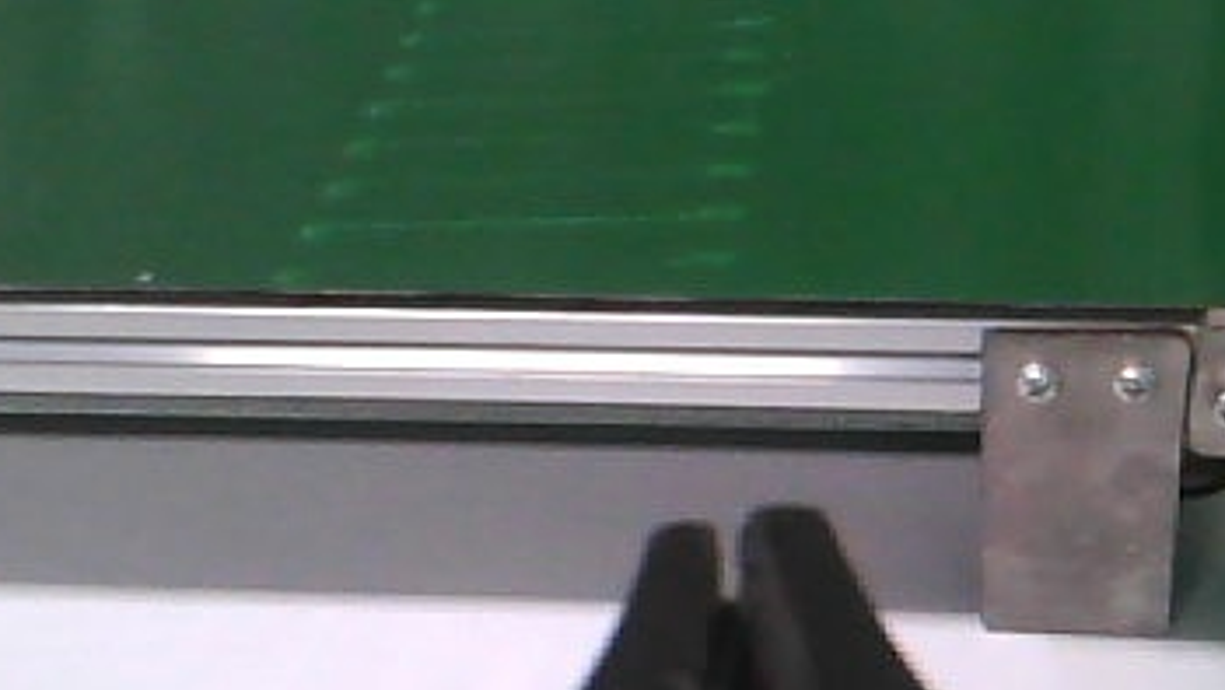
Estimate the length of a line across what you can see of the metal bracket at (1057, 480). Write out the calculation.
Physical size ≈ 3.2 cm
Endpoints: (986, 479), (1179, 482)
Apparent size = √((1179 - 986)² + (482 - 479)²) = 193 px
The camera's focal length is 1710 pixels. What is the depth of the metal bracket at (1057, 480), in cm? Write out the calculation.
Depth = focal length × physical size / apparent size = 1710 × 3.2 / 193 = 28.4 cm
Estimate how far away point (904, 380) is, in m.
0.292
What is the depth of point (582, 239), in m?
0.309
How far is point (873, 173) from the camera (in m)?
0.321
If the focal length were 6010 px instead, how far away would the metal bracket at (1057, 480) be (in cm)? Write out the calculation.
Depth = focal length × physical size / apparent size = 6010 × 3.2 / 193 = 99.6 cm
